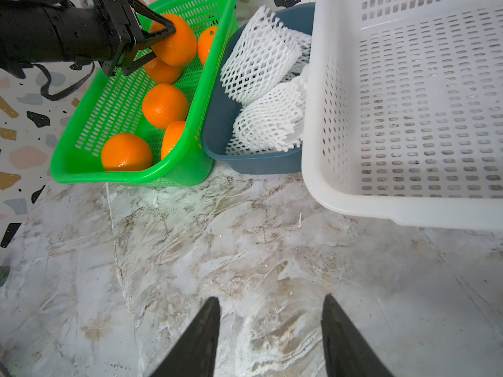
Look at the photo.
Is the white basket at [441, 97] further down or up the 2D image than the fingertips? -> up
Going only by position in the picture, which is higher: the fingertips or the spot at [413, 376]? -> the fingertips
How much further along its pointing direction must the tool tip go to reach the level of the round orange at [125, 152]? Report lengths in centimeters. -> about 25.9cm
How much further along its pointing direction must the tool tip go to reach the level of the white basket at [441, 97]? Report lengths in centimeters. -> about 20.8cm
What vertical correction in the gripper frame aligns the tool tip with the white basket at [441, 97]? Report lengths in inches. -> 2.6in up
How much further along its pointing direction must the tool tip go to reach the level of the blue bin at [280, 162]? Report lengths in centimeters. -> about 17.3cm
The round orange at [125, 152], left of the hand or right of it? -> left
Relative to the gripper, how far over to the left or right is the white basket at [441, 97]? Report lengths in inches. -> 7.9in to the right
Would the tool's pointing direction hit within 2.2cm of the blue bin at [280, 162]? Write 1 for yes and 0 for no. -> 1
